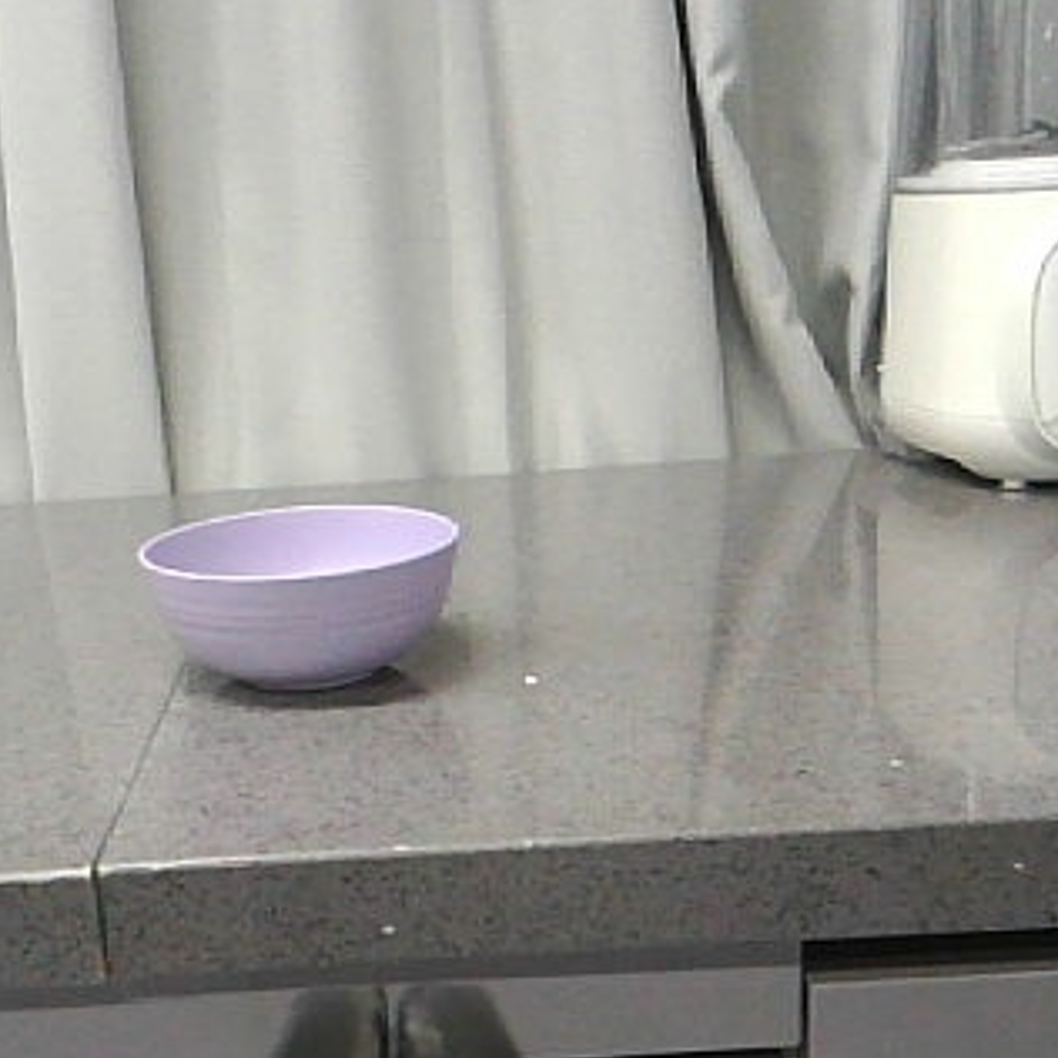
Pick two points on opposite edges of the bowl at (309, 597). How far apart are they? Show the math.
True size ~ 11.4 cm
Edge pixels: (159, 597), (443, 597)
Size in the image = 443 - 159 = 284 px
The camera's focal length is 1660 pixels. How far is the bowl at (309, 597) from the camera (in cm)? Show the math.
Depth = focal length * true size / size in the image = 1660 * 11.4 / 284 = 66.6 cm
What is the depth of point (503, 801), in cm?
56.0
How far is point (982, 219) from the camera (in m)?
0.92
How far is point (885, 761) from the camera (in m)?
0.57
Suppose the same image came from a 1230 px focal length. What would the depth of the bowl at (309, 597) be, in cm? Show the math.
Depth = focal length * true size / size in the image = 1230 * 11.4 / 284 = 49.4 cm
